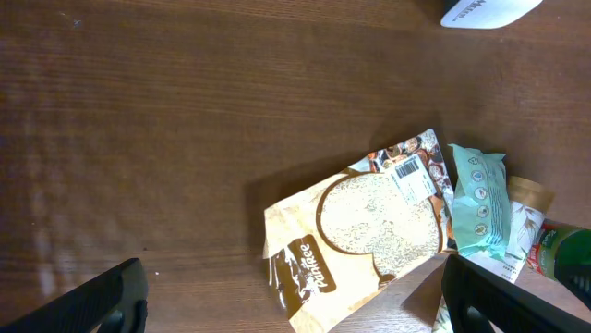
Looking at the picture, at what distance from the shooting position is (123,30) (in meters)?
0.296

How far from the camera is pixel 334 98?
1.088 feet

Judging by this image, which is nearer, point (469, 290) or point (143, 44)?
point (469, 290)

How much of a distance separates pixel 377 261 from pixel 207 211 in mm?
191

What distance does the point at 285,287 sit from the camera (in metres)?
0.309

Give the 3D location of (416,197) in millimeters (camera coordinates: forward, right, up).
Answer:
(333, 134, -34)

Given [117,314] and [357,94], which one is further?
[357,94]

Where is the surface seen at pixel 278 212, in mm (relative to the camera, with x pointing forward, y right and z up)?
(302, -18, -45)

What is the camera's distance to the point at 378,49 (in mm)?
336

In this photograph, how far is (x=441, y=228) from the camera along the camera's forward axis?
0.333 metres

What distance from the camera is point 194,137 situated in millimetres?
311

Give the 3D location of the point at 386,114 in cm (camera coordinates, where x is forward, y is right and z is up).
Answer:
(34.2, 10.2, 6.0)

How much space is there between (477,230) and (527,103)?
18.7 centimetres

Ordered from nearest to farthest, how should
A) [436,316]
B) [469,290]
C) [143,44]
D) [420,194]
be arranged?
1. [469,290]
2. [143,44]
3. [420,194]
4. [436,316]

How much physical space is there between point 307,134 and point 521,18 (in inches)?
11.85

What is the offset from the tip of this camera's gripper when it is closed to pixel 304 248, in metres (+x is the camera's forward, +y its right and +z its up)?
(0.215, 0.009, -0.050)

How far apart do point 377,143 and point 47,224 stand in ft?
1.155

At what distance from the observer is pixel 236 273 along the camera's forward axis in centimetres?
32.5

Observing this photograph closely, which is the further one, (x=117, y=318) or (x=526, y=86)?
(x=526, y=86)

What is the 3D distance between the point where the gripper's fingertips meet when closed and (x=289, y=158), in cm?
23.6

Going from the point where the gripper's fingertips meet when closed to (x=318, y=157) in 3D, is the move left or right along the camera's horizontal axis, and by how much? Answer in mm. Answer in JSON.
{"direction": "right", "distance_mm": 25}

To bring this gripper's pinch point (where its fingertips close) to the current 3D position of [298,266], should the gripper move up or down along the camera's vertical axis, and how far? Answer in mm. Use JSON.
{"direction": "down", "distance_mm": 69}

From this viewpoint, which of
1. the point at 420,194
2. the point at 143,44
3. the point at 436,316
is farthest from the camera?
the point at 436,316

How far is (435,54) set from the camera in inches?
13.66

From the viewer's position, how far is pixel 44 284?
0.296 meters

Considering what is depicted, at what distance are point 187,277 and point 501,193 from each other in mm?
344

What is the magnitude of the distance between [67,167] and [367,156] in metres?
0.308
